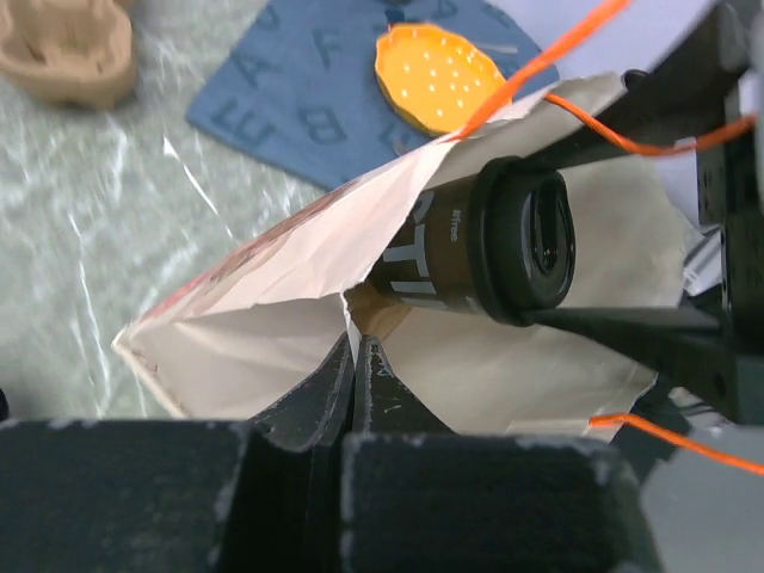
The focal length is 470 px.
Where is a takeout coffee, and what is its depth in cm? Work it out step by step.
Position in the image: (484, 245)
Opposite edges: (464, 311), (493, 160)
Size in pixels = √((493 - 464)² + (311 - 160)²) = 154 px
Physical size ≈ 7.5 cm
Depth = focal length · physical size / size in pixels = 470 · 7.5 / 154 = 22.9 cm
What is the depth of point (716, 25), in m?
0.125
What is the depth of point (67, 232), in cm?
38.8
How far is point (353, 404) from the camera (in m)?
0.091
